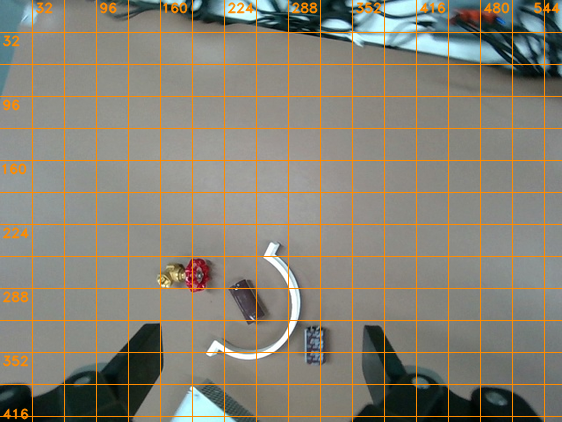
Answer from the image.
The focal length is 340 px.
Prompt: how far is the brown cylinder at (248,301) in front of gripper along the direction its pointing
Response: 33.0cm

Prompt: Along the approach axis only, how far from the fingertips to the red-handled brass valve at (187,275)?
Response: 33.4cm

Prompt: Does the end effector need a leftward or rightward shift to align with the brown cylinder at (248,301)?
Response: left

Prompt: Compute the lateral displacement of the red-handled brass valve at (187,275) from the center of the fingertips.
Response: left by 13.3cm

